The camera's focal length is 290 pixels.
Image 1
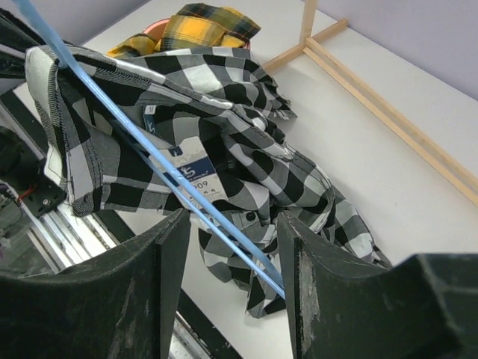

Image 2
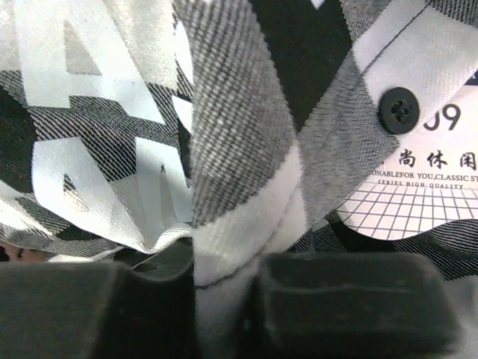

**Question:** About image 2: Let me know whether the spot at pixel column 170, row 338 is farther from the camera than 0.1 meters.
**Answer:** no

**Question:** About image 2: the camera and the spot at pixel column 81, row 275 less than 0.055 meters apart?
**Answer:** yes

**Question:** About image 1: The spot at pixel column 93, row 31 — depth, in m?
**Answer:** Close to 0.802 meters.

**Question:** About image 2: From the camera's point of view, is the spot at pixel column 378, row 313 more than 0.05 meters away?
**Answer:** no

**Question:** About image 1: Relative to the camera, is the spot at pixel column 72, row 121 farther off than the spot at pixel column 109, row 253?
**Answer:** yes

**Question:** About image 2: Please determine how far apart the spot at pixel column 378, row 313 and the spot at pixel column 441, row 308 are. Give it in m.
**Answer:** That's roughly 0.007 meters.

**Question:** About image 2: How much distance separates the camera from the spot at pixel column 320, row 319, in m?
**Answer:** 0.030 meters, roughly.

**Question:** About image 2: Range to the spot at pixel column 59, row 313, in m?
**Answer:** Its depth is about 0.030 meters.

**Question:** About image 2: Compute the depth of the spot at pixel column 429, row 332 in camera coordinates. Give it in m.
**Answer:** It's roughly 0.029 meters from the lens.

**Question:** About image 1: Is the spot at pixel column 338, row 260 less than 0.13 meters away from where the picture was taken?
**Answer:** yes

